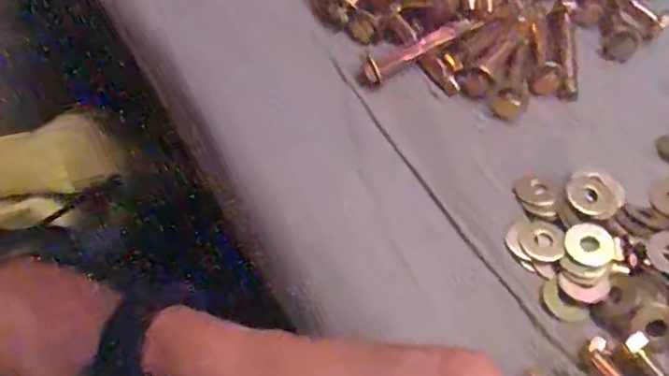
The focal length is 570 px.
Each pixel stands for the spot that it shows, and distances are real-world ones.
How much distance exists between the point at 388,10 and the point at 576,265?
6.84 inches

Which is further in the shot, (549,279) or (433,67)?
(433,67)

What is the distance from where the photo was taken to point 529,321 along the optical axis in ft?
0.820

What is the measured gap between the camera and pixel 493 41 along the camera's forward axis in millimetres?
326

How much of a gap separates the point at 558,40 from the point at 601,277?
0.467 ft

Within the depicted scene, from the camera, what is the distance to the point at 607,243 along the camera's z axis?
26.4cm

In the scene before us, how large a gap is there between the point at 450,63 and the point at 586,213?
0.353 ft

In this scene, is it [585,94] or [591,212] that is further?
[585,94]

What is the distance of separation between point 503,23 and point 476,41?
22 mm

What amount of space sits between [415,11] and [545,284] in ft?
0.549

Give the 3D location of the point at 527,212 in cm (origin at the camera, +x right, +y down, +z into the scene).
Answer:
(9.3, 1.2, 27.8)

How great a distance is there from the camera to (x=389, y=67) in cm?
31.6

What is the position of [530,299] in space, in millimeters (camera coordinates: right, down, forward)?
(87, 49, 254)

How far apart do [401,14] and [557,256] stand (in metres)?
0.160

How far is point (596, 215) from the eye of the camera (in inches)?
10.75

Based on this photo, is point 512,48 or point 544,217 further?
point 512,48

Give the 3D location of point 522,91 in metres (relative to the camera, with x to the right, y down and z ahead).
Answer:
(0.103, -0.053, 0.314)

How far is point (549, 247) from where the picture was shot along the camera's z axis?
26.5cm

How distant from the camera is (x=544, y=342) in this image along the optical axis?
0.246 meters

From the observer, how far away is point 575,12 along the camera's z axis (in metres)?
0.333

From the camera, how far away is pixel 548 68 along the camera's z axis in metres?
0.312
